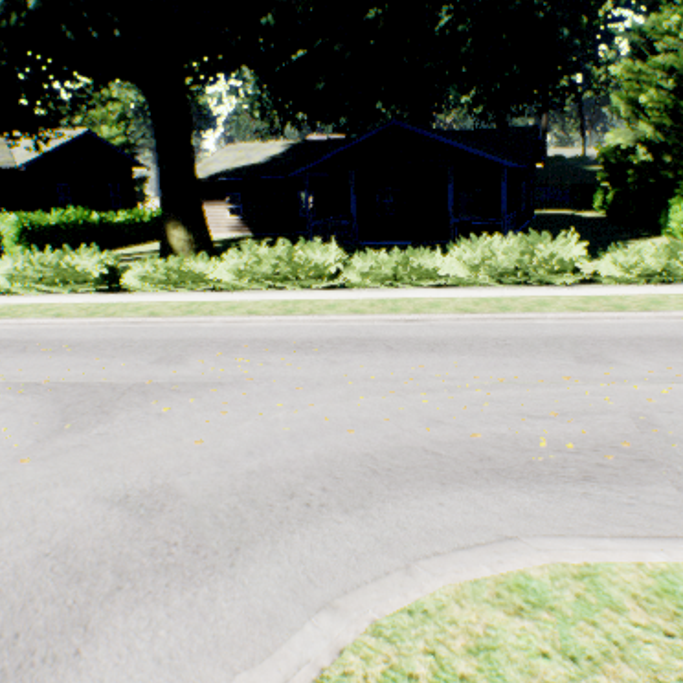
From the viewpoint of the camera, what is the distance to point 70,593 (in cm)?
527

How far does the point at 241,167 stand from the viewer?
122 feet

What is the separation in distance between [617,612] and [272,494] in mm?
3645

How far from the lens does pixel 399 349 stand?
11513 mm

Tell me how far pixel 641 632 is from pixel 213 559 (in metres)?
3.61

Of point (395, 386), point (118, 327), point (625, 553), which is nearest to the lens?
point (625, 553)

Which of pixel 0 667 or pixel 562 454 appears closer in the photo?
pixel 0 667

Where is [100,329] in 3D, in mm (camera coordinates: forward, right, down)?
(15053, -5758, -295)

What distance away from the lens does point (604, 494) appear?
5.90 m

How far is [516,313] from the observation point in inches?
525

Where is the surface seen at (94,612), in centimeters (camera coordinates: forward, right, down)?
(501, -195, 217)

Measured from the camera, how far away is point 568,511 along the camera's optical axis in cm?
567

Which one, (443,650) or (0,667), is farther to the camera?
(0,667)

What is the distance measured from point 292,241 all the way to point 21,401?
24025mm

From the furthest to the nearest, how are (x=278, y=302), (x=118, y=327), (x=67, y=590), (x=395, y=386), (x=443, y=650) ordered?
(x=278, y=302), (x=118, y=327), (x=395, y=386), (x=67, y=590), (x=443, y=650)

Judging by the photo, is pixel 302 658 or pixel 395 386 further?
pixel 395 386

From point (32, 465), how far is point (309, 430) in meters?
3.41

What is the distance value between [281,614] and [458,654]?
1449mm

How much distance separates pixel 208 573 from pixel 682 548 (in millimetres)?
4210

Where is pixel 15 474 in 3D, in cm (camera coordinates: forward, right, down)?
(760, -386, 160)

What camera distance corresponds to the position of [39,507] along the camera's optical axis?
22.2ft

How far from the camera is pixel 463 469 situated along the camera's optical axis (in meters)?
6.66

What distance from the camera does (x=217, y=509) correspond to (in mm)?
6349
